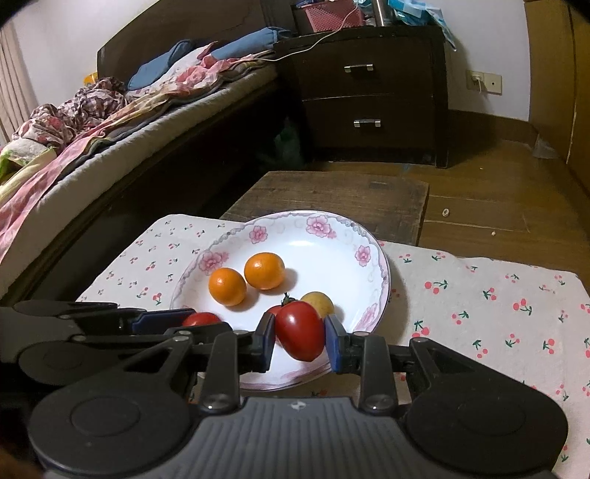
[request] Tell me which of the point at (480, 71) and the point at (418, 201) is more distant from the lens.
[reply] the point at (480, 71)
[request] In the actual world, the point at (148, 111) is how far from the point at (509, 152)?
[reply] 49.7 inches
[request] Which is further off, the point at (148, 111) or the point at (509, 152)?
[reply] the point at (509, 152)
